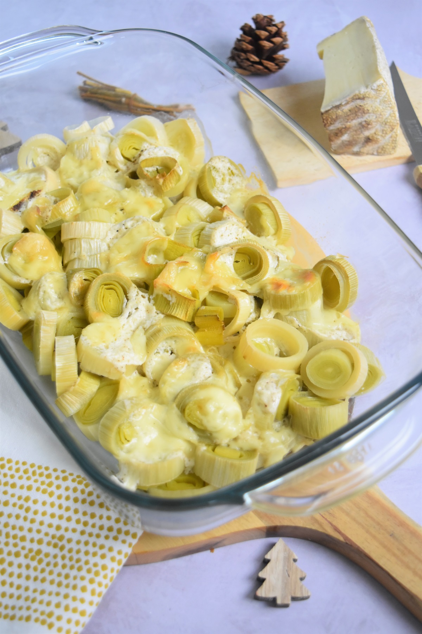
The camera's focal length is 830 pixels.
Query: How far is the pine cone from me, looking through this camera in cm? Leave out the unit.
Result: 66.3
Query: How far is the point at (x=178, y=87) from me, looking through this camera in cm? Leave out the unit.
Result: 56.5
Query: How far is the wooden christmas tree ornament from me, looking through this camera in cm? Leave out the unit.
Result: 45.8
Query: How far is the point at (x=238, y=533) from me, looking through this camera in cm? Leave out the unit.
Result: 45.3
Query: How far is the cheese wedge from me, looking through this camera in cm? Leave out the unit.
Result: 57.6
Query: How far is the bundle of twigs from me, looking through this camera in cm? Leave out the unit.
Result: 56.9
